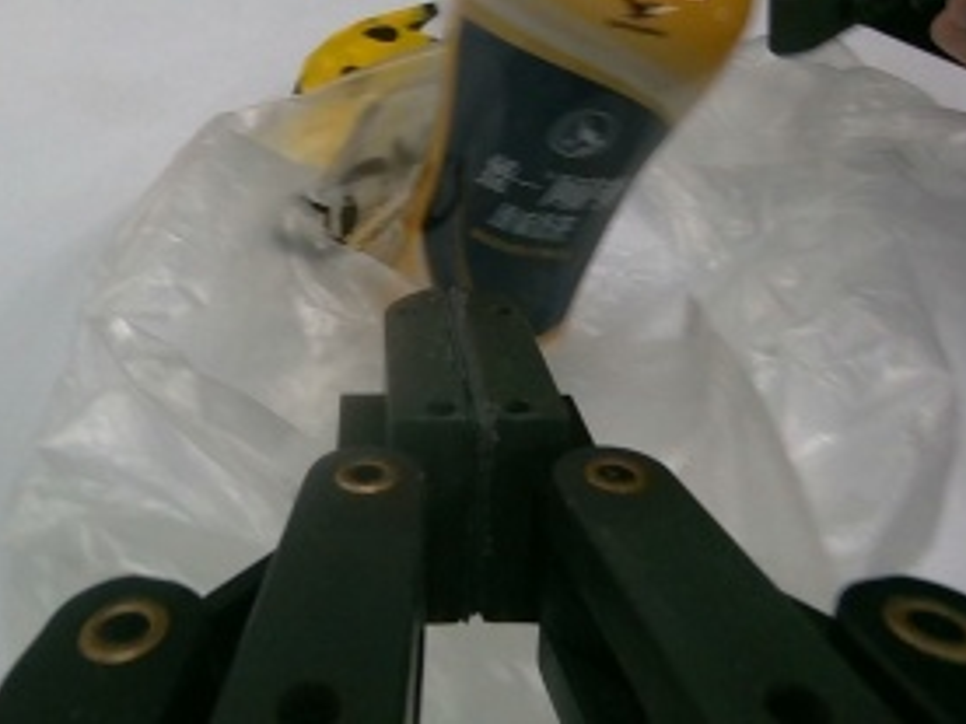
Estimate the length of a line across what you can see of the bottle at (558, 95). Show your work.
Physical size ≈ 4.9 cm
Edges: (451, 78), (685, 117)
Size in pixels = √((685 − 451)² + (117 − 78)²) = 237 px
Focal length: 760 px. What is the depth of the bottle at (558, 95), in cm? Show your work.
Depth = focal length × physical size / size in pixels = 760 × 4.9 / 237 = 15.7 cm
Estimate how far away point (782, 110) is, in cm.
36.9
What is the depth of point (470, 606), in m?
0.082
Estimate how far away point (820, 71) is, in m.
0.400
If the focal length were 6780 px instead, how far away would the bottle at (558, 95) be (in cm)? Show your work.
Depth = focal length × physical size / size in pixels = 6780 × 4.9 / 237 = 140.2 cm
